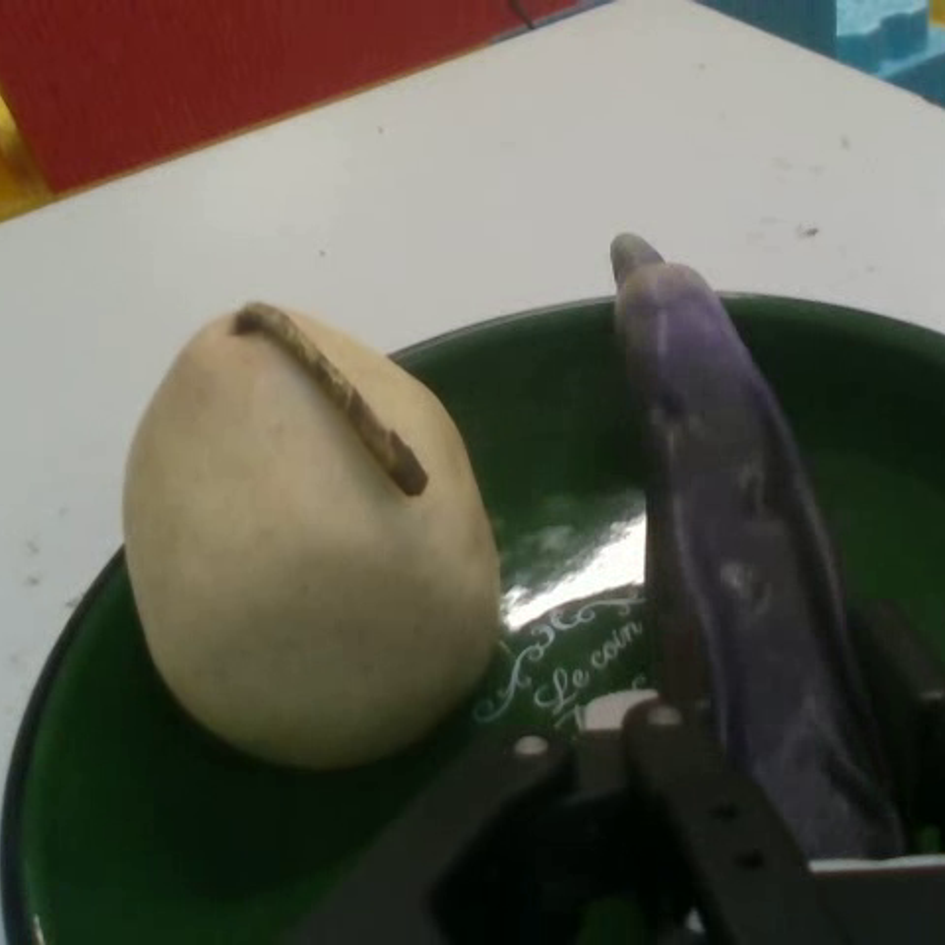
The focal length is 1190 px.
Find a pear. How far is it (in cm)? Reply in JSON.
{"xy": [312, 552], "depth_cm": 19.8}
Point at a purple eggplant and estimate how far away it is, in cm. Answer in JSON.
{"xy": [745, 595], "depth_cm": 17.7}
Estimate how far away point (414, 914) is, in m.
0.105
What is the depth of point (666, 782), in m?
0.120
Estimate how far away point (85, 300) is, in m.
0.416
